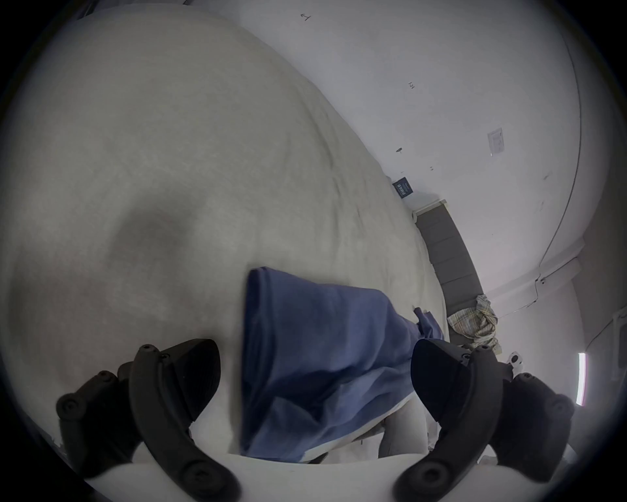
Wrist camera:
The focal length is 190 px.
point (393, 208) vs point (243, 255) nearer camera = point (243, 255)
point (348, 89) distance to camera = 739 mm
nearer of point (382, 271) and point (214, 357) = point (214, 357)
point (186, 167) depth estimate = 101 mm
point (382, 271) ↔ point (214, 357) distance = 306 mm
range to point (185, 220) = 94 mm
